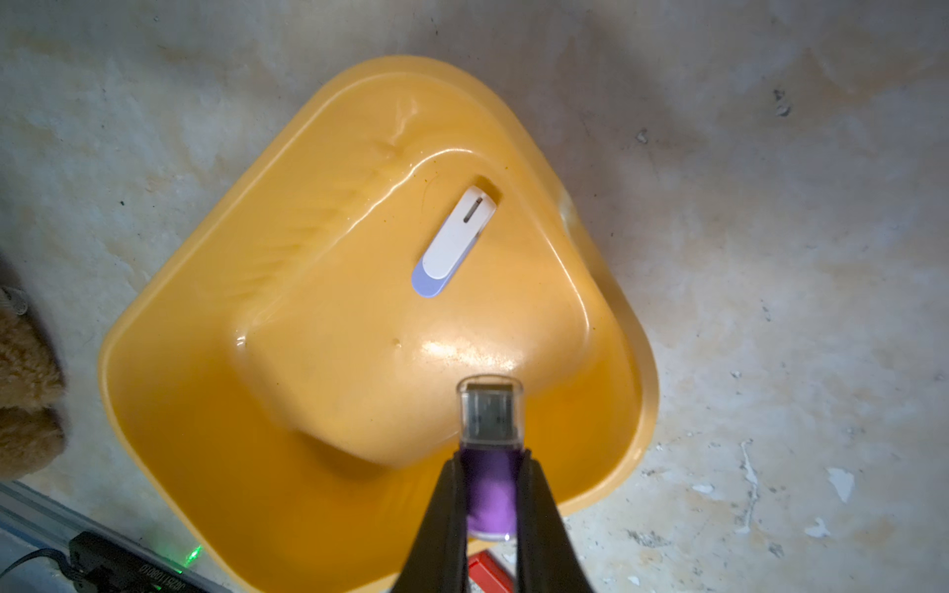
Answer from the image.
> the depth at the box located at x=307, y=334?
Approximately 20.4 cm.
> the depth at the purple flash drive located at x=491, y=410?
Approximately 7.9 cm.
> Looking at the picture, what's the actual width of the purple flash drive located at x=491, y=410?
roughly 1.4 cm
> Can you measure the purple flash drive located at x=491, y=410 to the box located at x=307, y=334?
About 16.6 cm.
